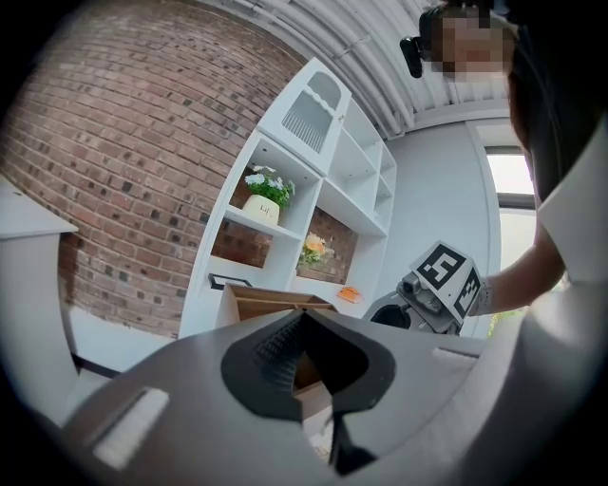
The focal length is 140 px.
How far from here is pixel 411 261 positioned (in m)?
1.026

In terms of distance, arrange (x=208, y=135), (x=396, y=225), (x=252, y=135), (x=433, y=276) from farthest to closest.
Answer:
(x=396, y=225) → (x=208, y=135) → (x=252, y=135) → (x=433, y=276)

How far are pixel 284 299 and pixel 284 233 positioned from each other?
0.253m

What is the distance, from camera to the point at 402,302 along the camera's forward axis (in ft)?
0.590

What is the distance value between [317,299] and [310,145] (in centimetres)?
50.8

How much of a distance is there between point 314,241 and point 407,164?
1.536 m

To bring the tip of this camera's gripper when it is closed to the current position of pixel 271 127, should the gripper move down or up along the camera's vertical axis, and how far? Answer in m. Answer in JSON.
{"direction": "up", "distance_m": 0.403}

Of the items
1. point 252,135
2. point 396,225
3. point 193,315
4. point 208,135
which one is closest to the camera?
point 193,315

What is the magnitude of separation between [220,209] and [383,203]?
3.614 ft

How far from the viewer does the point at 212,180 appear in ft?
1.831

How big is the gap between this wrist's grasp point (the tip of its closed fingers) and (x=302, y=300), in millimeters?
191

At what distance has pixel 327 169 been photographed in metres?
0.519

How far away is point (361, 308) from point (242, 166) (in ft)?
3.197

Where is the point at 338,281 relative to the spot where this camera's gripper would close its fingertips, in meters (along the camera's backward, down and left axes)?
(-1.063, 0.302, -0.291)

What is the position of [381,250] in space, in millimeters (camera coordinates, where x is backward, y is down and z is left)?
(-953, 74, -560)

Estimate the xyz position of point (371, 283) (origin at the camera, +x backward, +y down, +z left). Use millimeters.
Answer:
(-929, 307, -481)

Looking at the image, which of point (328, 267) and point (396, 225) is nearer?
point (328, 267)

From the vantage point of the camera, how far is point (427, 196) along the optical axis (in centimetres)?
104.6

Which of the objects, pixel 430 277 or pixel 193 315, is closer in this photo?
pixel 430 277

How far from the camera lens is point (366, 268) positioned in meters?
0.998

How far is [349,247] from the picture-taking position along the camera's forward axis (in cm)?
121.7

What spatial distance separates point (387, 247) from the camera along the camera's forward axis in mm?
1227

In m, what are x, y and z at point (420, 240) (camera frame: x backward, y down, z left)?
(-1.017, 0.007, -0.989)

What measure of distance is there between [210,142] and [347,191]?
86.2 centimetres

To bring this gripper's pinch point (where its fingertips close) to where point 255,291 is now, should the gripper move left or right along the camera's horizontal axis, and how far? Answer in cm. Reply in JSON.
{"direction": "left", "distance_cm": 8.9}

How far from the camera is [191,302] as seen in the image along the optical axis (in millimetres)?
279

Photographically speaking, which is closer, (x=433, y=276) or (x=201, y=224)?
(x=433, y=276)
